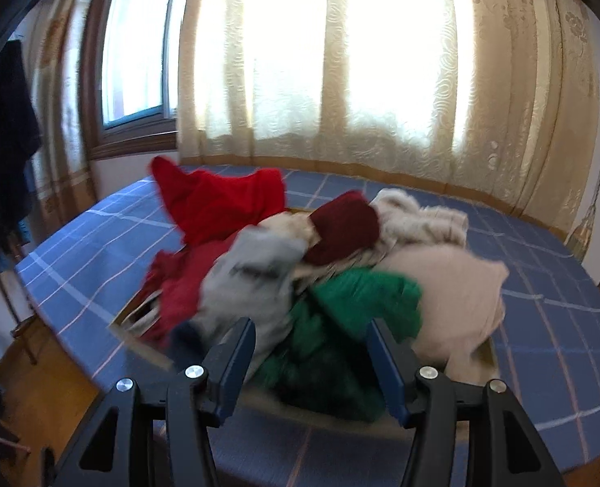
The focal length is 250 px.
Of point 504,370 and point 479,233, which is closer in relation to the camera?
point 504,370

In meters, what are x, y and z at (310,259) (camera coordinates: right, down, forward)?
(0.009, 0.013, 0.206)

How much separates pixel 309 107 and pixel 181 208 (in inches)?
16.54

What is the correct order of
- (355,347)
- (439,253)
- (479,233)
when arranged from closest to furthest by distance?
1. (355,347)
2. (439,253)
3. (479,233)

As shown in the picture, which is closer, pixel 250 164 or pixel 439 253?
pixel 439 253

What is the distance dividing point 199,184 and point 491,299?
0.27 metres

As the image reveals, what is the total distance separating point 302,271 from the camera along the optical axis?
0.653 feet

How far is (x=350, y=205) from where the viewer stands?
0.21 m

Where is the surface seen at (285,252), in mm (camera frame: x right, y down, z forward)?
(-10, 6, 173)

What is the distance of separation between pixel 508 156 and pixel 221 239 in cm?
59.9

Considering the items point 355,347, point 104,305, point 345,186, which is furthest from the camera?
point 345,186

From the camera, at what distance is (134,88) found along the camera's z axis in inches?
29.61

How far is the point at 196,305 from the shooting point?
6.70 inches

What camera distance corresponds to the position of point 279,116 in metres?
0.55

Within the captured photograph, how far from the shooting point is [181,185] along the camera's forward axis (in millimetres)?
214

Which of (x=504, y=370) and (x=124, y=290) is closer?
(x=504, y=370)

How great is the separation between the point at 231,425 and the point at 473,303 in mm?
191

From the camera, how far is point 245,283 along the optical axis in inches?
6.40

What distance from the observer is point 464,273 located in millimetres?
159

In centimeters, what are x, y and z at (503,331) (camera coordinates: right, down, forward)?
(21.5, 9.0, 18.7)

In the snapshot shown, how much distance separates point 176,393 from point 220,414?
0.02 meters

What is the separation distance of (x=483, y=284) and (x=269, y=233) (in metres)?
0.17

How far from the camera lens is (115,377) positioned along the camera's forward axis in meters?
0.14
